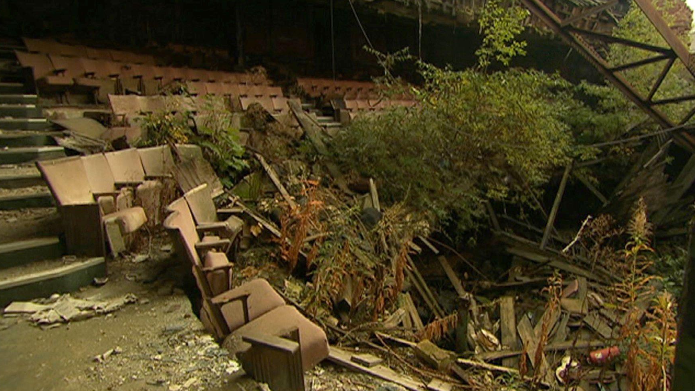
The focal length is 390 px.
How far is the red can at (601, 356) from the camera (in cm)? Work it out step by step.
Opposite edges: (587, 360), (620, 350)
Actual size: about 32.6 cm
Size in the image = sqrt((620 - 587)^2 + (360 - 350)^2) = 34 px
Distance = focal length * actual size / size in the image = 390 * 32.6 / 34 = 373.9 cm
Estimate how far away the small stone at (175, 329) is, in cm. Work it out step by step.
Opposite edges: (162, 333), (186, 324)
Actual size: about 14.7 cm
Size in the image = sqrt((186 - 162)^2 + (333 - 324)^2) = 26 px
Distance = focal length * actual size / size in the image = 390 * 14.7 / 26 = 220.5 cm
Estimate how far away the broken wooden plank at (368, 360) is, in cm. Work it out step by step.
Opposite edges: (351, 355), (379, 364)
Actual size: about 18.9 cm
Size in the image = sqrt((379 - 351)^2 + (364 - 355)^2) = 29 px
Distance = focal length * actual size / size in the image = 390 * 18.9 / 29 = 254.2 cm
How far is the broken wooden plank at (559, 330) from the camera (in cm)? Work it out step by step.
Opposite edges: (568, 317), (550, 343)
Actual size: about 37.2 cm
Size in the image = sqrt((568 - 550)^2 + (343 - 317)^2) = 32 px
Distance = focal length * actual size / size in the image = 390 * 37.2 / 32 = 453.4 cm
